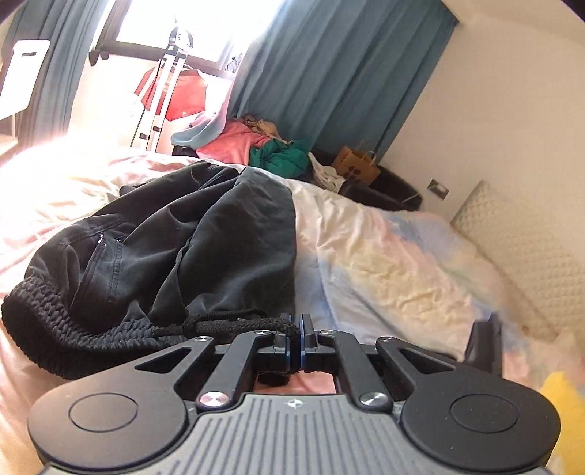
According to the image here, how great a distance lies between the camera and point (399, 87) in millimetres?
1754

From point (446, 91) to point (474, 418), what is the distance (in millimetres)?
2498

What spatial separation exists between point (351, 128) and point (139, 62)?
159.2 cm

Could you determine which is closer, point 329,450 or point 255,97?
point 329,450

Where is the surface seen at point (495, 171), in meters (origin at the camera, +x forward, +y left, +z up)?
(1.373, -1.289, 0.544)

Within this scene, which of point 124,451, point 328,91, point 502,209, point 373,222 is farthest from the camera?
point 328,91

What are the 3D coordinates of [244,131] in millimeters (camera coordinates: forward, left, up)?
(1457, 314, 721)

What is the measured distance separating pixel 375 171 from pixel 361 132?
0.37m

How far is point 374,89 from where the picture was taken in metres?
1.72

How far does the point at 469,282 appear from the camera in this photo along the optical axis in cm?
98.7

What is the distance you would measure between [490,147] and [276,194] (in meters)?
1.70

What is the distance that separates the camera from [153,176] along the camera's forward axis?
1.789 feet

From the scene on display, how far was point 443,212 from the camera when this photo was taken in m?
1.71

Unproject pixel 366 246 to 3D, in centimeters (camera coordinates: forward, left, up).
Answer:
(83.7, -21.3, 2.5)

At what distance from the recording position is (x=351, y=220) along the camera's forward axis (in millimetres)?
921

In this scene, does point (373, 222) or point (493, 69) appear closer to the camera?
point (373, 222)

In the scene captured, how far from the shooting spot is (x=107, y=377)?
0.196 feet

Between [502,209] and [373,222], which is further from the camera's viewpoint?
[502,209]

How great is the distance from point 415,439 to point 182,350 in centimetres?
7.7

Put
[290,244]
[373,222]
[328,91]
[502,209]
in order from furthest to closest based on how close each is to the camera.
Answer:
1. [328,91]
2. [502,209]
3. [373,222]
4. [290,244]

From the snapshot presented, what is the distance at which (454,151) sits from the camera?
166.9cm

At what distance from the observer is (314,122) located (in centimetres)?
176.3

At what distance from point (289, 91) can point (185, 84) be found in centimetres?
71.6
